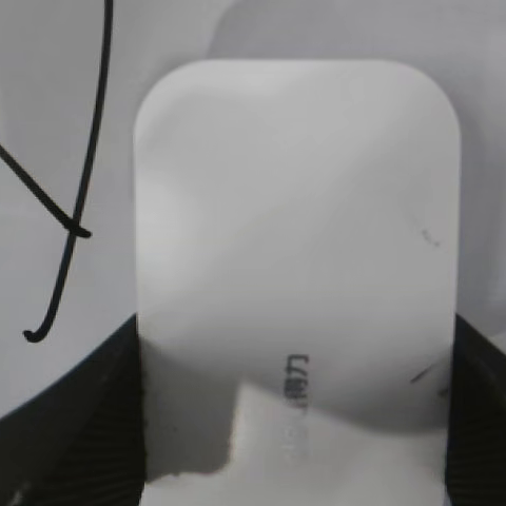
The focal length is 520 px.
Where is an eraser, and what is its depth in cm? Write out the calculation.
Position in the image: (296, 265)
Endpoints: (137, 282), (456, 282)
Span in pixels = 456 − 137 = 319 px
True span ≈ 6.1 cm
Distance = focal length × true span / span in pixels = 520 × 6.1 / 319 = 9.9 cm
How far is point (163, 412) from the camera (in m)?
0.102
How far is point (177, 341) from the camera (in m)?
0.100
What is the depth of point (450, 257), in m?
0.098
